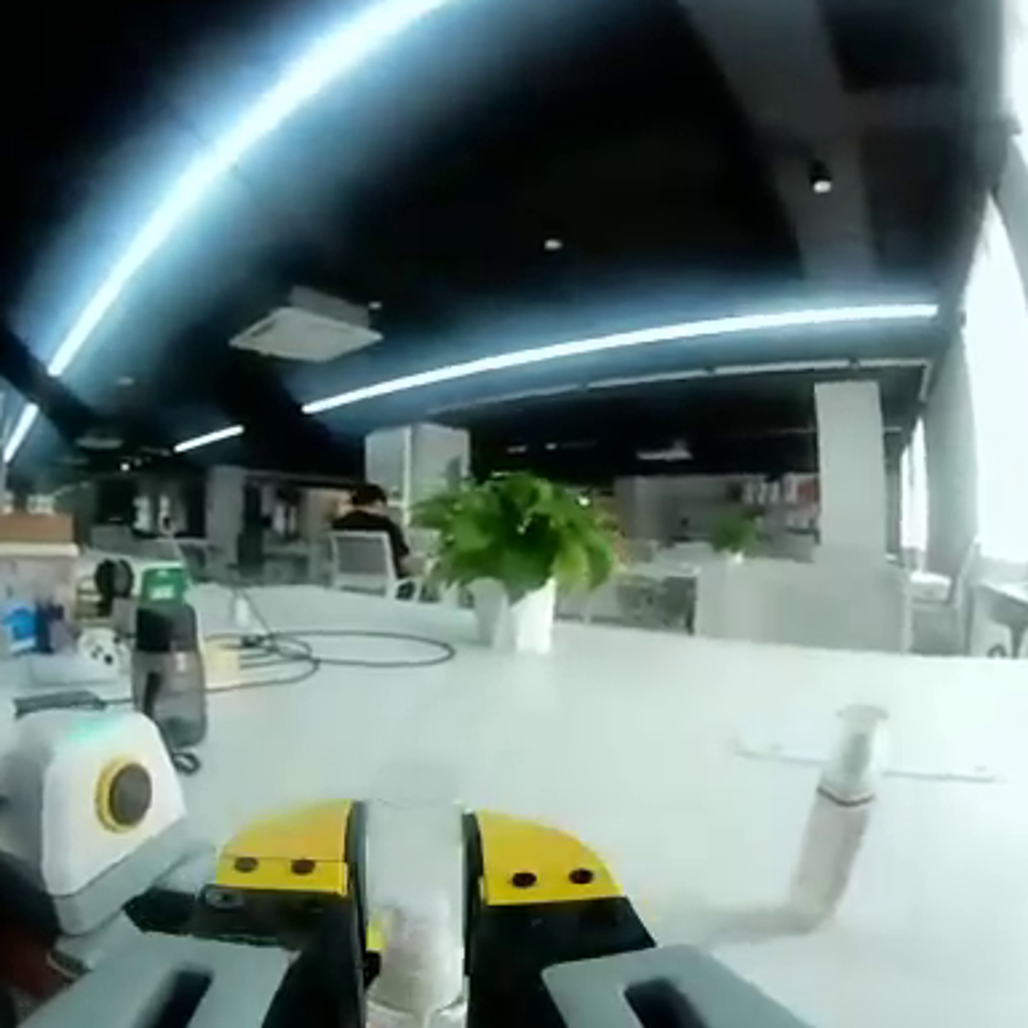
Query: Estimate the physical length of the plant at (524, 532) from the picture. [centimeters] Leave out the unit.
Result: 29.7
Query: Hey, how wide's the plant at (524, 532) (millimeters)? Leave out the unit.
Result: 210
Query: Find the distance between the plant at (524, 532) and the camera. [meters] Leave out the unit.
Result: 0.915
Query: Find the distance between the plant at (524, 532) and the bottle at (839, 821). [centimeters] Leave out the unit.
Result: 73.3
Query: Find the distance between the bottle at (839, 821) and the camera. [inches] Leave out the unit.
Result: 7.9
